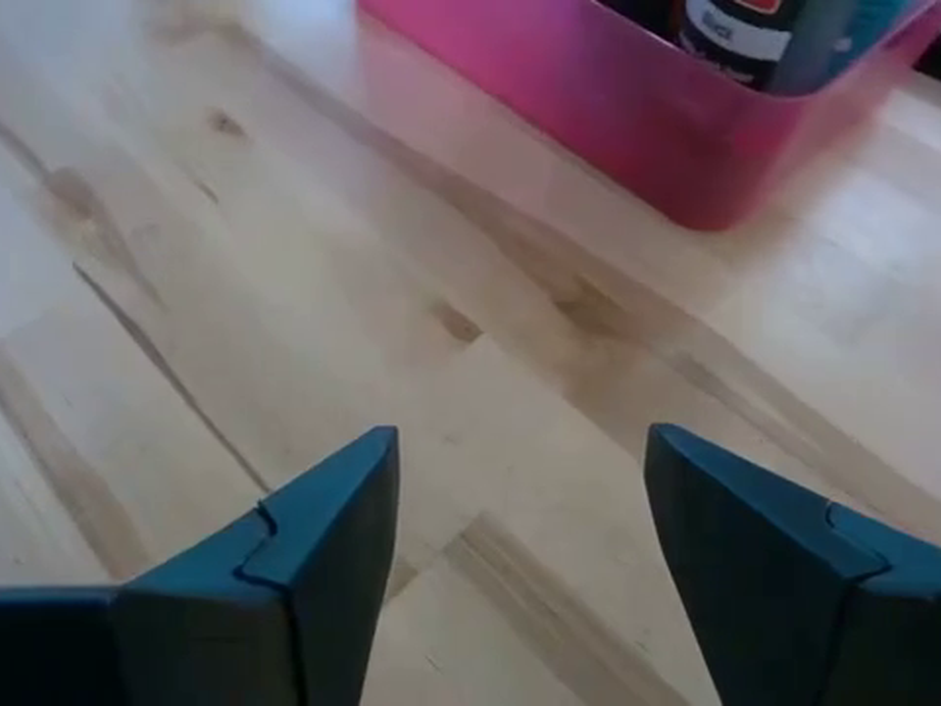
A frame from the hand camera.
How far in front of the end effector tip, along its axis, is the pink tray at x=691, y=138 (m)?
0.137 metres
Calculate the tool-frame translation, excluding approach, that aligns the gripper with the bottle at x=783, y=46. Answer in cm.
8.2 centimetres right, 7.3 centimetres up
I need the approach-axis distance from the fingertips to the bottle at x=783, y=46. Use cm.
11.5 centimetres
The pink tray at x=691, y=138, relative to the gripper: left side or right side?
Right
